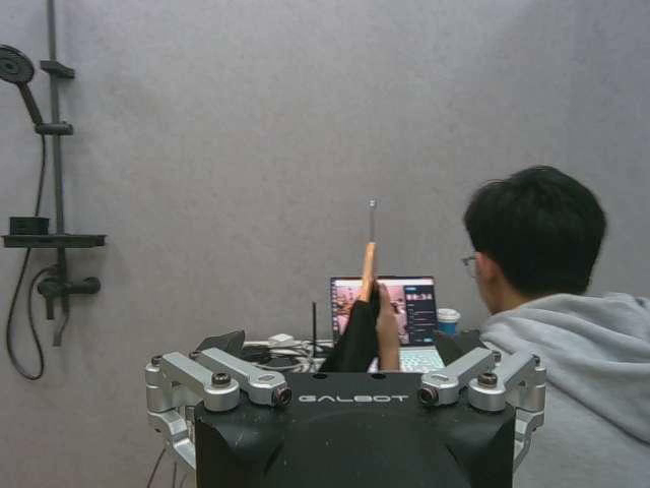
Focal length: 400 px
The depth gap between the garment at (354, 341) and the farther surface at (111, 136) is 0.83m.
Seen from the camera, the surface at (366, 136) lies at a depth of 1.44m.
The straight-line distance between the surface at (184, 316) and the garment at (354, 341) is 1.07m.
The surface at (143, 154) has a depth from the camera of 1.38m.
